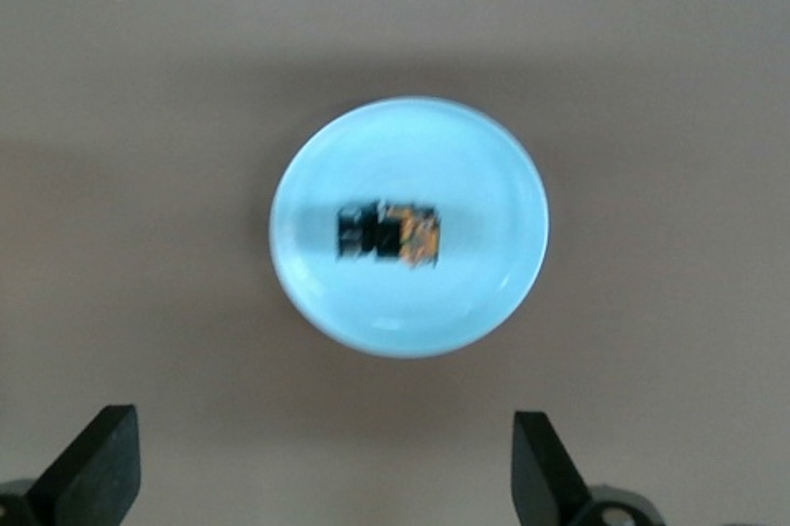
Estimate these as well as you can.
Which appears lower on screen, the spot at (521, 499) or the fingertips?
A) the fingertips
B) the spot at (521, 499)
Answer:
B)
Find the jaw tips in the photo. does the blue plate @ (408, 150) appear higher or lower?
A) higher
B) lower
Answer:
A)
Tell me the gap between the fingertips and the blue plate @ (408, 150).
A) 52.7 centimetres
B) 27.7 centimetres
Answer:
B)
